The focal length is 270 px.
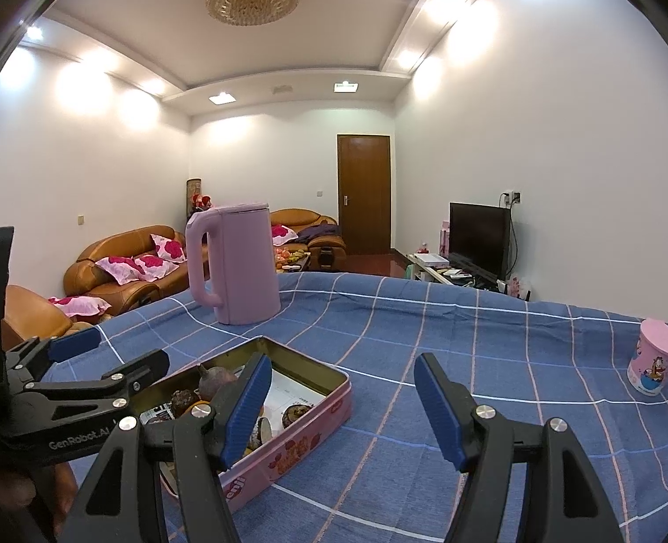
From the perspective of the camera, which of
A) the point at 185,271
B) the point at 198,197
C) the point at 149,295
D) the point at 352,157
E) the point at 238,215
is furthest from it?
the point at 352,157

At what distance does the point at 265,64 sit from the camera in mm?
2683

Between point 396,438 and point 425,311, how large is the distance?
24.6 centimetres

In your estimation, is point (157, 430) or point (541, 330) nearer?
point (157, 430)

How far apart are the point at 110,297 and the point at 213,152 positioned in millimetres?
3359

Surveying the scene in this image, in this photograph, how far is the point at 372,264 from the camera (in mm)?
3965

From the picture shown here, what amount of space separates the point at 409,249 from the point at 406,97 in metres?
2.265

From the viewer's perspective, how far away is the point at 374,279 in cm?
50.5

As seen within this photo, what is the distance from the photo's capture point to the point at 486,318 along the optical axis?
1.233ft

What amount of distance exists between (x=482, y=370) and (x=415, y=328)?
0.134 metres

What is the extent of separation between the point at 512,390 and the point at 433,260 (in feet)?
6.471

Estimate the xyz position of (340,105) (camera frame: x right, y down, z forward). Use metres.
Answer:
(0.091, -2.792, 3.914)

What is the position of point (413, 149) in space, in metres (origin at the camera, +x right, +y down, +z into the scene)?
(1.047, -1.640, 3.242)

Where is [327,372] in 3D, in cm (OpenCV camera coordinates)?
(-0.7, 10.7, 27.1)

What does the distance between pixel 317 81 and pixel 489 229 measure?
3.246 meters

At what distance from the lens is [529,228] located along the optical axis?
128.0 centimetres

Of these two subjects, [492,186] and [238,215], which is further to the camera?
[492,186]

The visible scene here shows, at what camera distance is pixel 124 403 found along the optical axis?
0.253 ft

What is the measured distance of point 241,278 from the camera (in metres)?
0.459

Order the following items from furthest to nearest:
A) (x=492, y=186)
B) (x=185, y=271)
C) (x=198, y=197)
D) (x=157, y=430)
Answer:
(x=198, y=197) > (x=185, y=271) > (x=492, y=186) > (x=157, y=430)

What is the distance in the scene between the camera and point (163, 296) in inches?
76.96

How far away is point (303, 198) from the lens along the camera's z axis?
4231mm

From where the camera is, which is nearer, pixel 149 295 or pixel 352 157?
pixel 149 295
